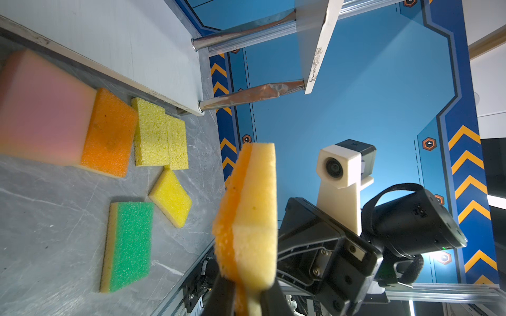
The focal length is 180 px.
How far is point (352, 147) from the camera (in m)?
0.167
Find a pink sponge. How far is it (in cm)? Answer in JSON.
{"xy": [46, 101], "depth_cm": 19.2}
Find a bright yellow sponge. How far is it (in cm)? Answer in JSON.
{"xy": [176, 127], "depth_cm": 44.0}
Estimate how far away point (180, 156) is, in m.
0.445
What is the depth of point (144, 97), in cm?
36.9
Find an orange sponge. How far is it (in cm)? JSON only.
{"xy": [113, 123], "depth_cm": 27.5}
